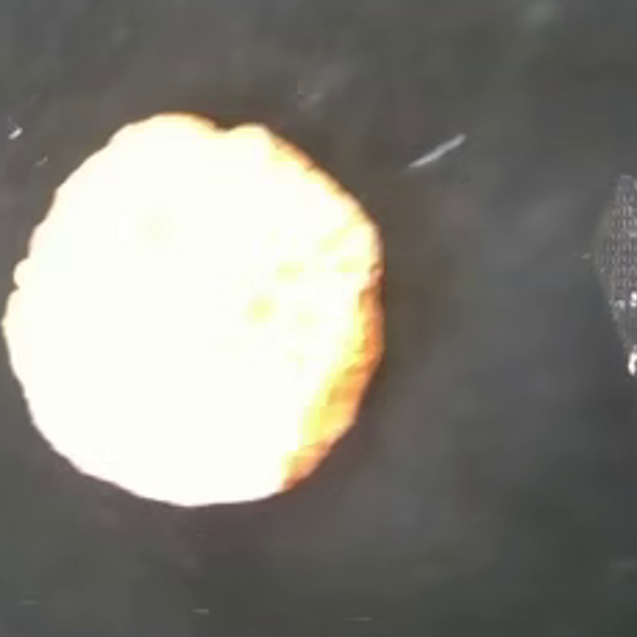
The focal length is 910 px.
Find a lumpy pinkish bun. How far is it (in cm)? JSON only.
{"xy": [196, 307], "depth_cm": 17.0}
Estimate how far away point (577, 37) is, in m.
0.183
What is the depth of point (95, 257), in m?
0.183
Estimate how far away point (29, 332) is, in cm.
19.1
